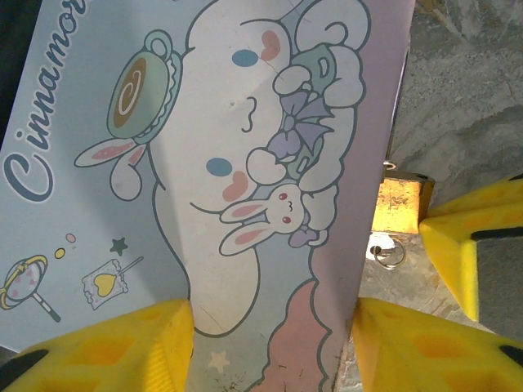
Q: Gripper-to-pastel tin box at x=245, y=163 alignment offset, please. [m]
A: left by 0.006 / up by 0.042
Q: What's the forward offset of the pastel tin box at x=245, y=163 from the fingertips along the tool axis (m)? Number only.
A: 0.012
